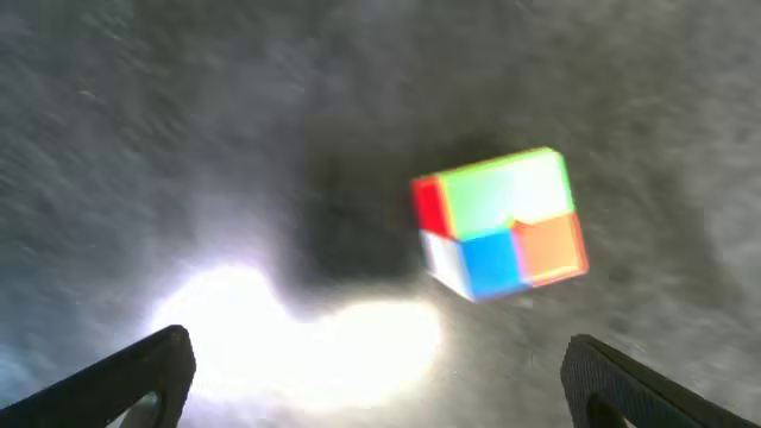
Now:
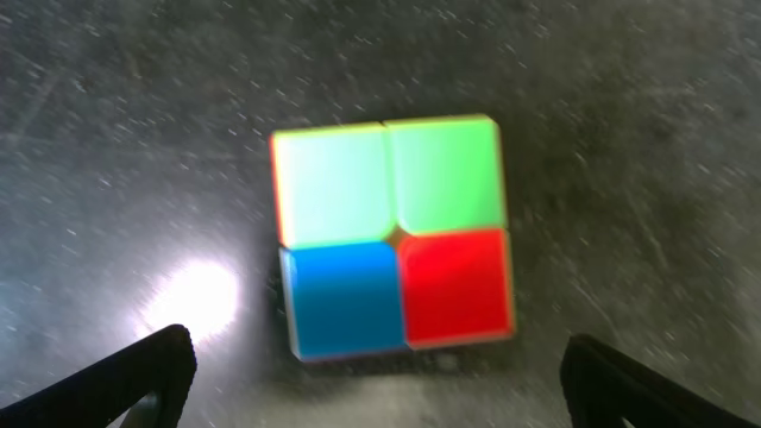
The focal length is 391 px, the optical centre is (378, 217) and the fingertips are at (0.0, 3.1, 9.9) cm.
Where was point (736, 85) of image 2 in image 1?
[690, 91]
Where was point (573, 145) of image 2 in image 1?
[590, 147]
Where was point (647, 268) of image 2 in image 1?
[646, 221]
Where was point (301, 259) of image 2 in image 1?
[468, 246]
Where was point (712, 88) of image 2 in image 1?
[676, 94]
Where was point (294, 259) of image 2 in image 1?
[461, 246]
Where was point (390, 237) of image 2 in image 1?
[511, 225]
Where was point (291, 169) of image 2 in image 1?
[456, 195]
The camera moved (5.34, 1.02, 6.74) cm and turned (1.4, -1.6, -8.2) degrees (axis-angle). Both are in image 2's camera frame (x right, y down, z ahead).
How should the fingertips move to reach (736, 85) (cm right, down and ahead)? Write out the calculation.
Same point in image 1: (690, 91)
Lens distortion: small
Without the rotation = (690, 91) rotated by (-1.4, 1.6, 8.2) degrees = (721, 146)
Disparity in y = 146 - 85 = 61 px
Pixels from centre = 146 - 217 = -71 px
Depth = (focal length * move down - pixels from centre * move ahead) / disparity = (391 * 1.02 - (-71) * 6.74) / 61 = (398.82 - (-478.54)) / 61 = 877.36 / 61 = 14.4 cm
Right of the camera = (x - centre x) * depth / focal length = (736 - 378) * 14.4 / 391 = 13.2 cm
Down from the camera = (y - centre y) * depth / focal length = (85 - 217) * 14.4 / 391 = -4.9 cm
From the fingertips = (right, down, depth) - fingertips = (13.2, -4.9, 14.4) - (0.0, 3.1, 9.9) = (13.2, -8.0, 4.5) cm
Between the fingers? no
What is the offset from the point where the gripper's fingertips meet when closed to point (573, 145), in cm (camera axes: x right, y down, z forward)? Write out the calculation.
Same point in image 1: (590, 147)
Lens distortion: small
Without the rotation = (590, 147) rotated by (-1.4, 1.6, 8.2) degrees = (611, 188)
Disparity in y = 188 - 145 = 43 px
Pixels from centre = 188 - 217 = -29 px
Depth = (focal length * move down - pixels from centre * move ahead) / disparity = (391 * 1.02 - (-29) * 6.74) / 43 = (398.82 - (-195.46)) / 43 = 594.28 / 43 = 13.8 cm
Right of the camera = (x - centre x) * depth / focal length = (573 - 378) * 13.8 / 391 = 6.9 cm
Down from the camera = (y - centre y) * depth / focal length = (145 - 217) * 13.8 / 391 = -2.5 cm
From the fingertips = (right, down, depth) - fingertips = (6.9, -2.5, 13.8) - (0.0, 3.1, 9.9) = (6.9, -5.6, 3.9) cm
Between the fingers? no
